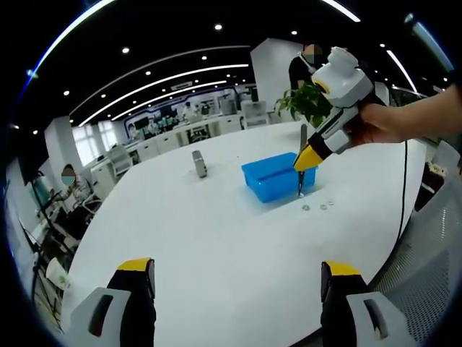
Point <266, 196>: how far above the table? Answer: It's 1.9 cm up.
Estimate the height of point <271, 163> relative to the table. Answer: It's 3.6 cm up.
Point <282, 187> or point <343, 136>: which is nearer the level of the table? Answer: It's point <282, 187>.
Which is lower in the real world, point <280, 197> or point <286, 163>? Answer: It's point <280, 197>.
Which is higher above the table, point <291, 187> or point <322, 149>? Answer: Point <322, 149> is higher.
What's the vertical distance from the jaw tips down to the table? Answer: The drop is 10.3 cm.
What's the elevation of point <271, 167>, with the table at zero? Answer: Its height is 2.6 cm.
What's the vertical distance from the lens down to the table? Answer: It's 21.2 cm up.
